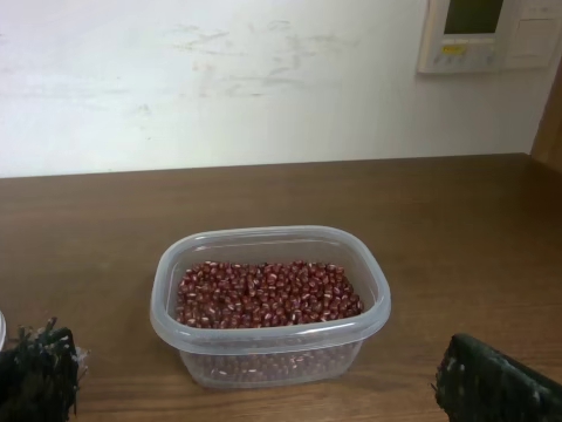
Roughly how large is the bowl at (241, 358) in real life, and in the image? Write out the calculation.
Real span ≈ 15.6 cm
Edge pixels: (150, 315), (390, 298)
Span in the image = √((390 − 150)² + (315 − 298)²) = 241 px
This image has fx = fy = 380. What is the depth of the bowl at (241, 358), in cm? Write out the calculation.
Distance = focal length × real span ÷ span in the image = 380 × 15.6 ÷ 241 = 24.6 cm
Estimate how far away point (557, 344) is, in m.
0.31
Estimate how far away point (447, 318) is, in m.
0.34
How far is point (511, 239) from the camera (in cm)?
44.4
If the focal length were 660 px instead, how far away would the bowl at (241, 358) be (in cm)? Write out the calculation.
Distance = focal length × real span ÷ span in the image = 660 × 15.6 ÷ 241 = 42.7 cm
